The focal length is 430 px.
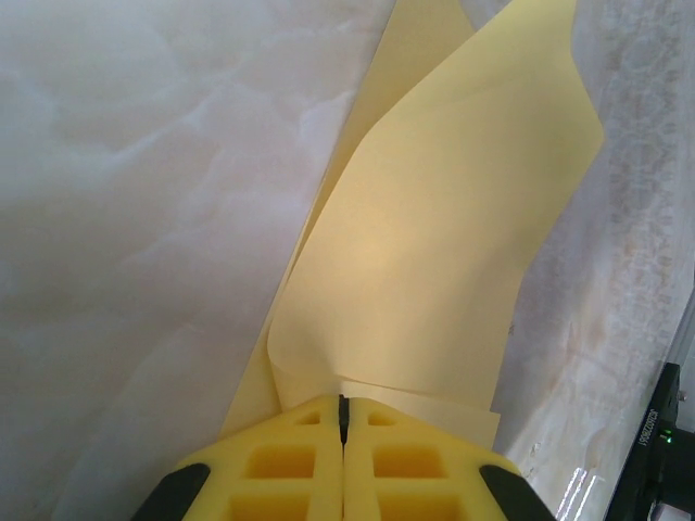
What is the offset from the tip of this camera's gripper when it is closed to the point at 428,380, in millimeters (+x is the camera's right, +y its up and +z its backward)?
(24, 2, -25)

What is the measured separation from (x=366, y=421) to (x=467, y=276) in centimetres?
6.2

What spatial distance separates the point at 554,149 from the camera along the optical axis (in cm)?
15.6

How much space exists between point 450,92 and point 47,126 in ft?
0.299

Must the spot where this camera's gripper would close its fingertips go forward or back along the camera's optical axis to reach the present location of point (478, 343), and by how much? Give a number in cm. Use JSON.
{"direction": "forward", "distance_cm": 4.3}

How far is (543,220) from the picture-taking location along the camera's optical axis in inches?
6.25

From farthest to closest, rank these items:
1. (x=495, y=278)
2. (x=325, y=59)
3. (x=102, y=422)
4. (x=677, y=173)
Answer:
(x=677, y=173) → (x=495, y=278) → (x=325, y=59) → (x=102, y=422)

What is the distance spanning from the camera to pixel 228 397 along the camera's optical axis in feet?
0.253

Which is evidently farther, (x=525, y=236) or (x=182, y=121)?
(x=525, y=236)

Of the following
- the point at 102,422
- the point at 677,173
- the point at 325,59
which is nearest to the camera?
the point at 102,422

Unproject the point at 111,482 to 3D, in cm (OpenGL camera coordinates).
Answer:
(-3.5, -3.3, -6.4)

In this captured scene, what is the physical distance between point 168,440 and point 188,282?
0.026m

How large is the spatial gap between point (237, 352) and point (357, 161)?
0.047 m

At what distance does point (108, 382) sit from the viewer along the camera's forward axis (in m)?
0.063

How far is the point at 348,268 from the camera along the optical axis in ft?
0.307

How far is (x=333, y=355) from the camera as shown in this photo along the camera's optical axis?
94 mm

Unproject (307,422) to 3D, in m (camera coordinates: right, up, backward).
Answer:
(-0.006, -0.030, -0.079)

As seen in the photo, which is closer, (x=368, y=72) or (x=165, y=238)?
(x=165, y=238)

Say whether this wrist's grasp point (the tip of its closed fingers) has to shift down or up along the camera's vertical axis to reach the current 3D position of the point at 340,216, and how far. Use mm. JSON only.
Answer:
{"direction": "up", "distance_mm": 44}

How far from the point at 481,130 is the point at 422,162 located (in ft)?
0.093

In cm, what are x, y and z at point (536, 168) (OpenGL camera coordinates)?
(6.8, 3.3, -14.8)

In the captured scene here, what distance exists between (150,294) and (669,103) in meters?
0.380

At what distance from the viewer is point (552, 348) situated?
0.621 ft

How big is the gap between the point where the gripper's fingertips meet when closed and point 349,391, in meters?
0.007

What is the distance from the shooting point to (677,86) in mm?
315

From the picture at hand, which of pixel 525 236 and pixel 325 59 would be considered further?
pixel 525 236

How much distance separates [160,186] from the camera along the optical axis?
6.5cm
